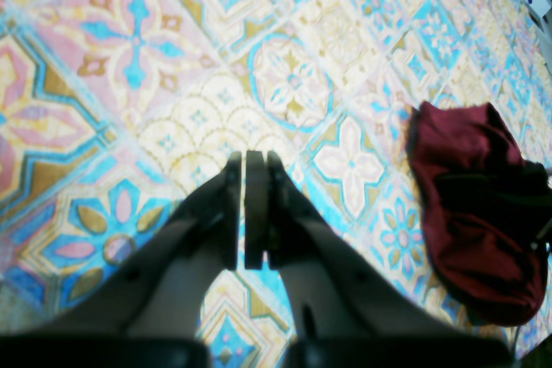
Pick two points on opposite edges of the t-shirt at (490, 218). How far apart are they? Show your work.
True size ~ 23.9 cm
Edges: (470, 107), (511, 326)
Size in pixels = sqrt((511 - 470)**2 + (326 - 107)**2) = 223 px
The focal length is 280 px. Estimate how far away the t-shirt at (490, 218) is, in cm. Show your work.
Depth = focal length * true size / size in pixels = 280 * 23.9 / 223 = 30.0 cm
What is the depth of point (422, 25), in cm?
35.4
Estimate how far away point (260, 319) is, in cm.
18.4
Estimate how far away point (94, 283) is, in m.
0.14
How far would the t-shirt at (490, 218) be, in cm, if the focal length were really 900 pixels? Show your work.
Depth = focal length * true size / size in pixels = 900 * 23.9 / 223 = 96.5 cm
